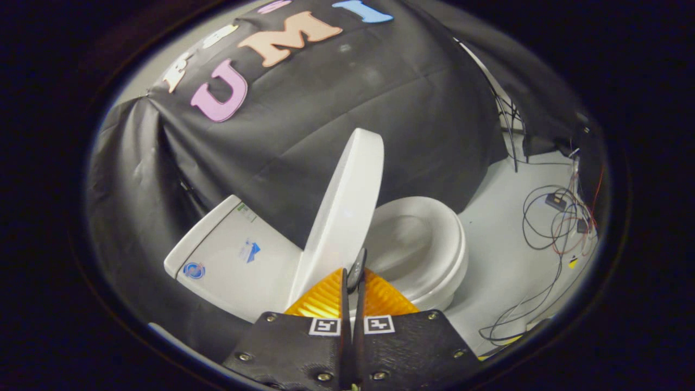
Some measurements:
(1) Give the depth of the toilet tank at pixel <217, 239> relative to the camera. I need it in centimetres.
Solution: 30.3 centimetres
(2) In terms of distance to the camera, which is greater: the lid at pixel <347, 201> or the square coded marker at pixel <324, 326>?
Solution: The lid
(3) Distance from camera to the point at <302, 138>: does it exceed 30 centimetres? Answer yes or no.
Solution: Yes
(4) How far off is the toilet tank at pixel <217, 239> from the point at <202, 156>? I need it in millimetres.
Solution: 621 millimetres
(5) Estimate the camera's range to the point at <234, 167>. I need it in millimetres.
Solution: 662 millimetres
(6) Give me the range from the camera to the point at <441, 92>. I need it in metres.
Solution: 0.458 metres
